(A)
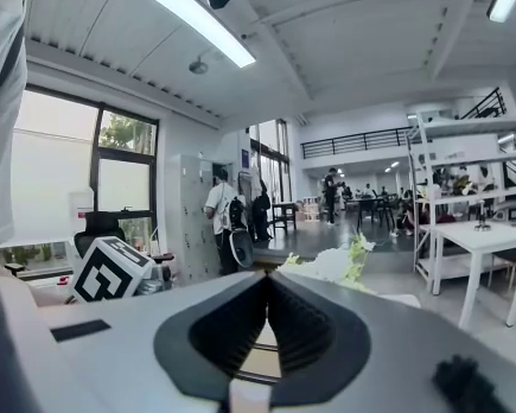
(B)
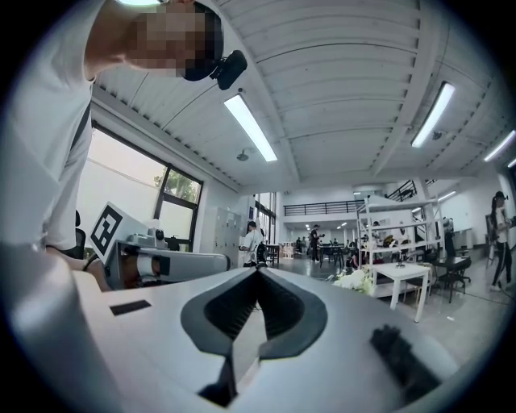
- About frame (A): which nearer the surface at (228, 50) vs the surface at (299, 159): The surface at (228, 50).
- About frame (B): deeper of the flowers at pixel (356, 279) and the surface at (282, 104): The surface at (282, 104).
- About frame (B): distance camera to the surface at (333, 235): 5.03 meters.
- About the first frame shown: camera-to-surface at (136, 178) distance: 2.43 meters.
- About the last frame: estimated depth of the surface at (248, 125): 1.33 meters.
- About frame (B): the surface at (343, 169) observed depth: 2.57 meters.
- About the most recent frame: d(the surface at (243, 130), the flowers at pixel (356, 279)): 2.23 meters.
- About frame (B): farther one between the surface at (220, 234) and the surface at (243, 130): The surface at (220, 234).
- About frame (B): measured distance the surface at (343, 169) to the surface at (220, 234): 3.26 meters.
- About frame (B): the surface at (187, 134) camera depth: 1.82 meters.
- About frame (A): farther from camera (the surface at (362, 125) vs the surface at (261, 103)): The surface at (362, 125).
